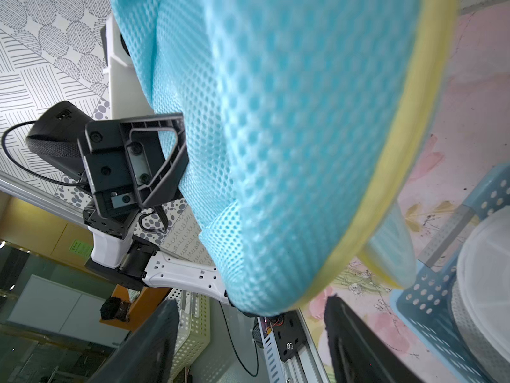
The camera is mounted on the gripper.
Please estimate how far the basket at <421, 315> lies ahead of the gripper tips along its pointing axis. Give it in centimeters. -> Approx. 11.7 cm
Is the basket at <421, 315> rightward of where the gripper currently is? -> Yes
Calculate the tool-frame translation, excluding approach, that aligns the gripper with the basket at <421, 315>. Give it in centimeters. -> Right by 22.0 cm; down by 17.3 cm
